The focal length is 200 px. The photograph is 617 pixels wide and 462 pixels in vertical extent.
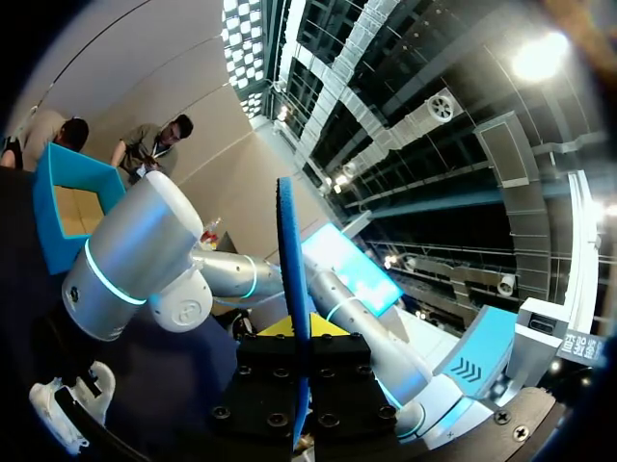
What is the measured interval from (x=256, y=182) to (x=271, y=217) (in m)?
0.47

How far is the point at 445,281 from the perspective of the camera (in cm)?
574.0

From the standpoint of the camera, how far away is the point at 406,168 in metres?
4.86

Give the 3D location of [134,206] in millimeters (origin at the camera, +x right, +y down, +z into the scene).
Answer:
(-151, -26, 130)

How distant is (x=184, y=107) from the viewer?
1604mm

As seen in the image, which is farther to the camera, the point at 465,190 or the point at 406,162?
the point at 406,162

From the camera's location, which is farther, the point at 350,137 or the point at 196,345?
the point at 350,137

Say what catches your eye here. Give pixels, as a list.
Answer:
- insole (292, 290)

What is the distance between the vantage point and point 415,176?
4759 mm

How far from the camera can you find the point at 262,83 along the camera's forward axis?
5448mm

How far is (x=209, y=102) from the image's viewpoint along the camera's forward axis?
5.767ft

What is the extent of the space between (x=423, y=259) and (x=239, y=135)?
6.67 meters

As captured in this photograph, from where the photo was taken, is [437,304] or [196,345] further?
[437,304]

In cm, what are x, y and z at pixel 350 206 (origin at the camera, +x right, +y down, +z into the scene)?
(176.8, -119.1, 808.2)

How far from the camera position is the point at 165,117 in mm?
1517

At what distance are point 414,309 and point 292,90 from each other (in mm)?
9552

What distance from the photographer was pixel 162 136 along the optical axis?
1.18 metres

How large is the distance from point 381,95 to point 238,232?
14.177 ft
